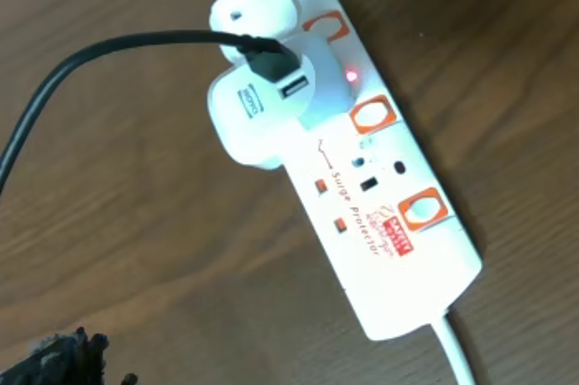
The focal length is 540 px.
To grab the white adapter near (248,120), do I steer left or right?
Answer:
left
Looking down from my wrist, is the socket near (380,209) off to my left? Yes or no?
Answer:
No
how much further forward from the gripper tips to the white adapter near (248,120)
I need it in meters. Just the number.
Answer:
0.164
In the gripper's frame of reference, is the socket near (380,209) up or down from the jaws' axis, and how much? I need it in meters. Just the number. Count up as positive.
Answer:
-0.058
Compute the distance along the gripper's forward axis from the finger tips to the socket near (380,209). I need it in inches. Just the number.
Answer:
6.3
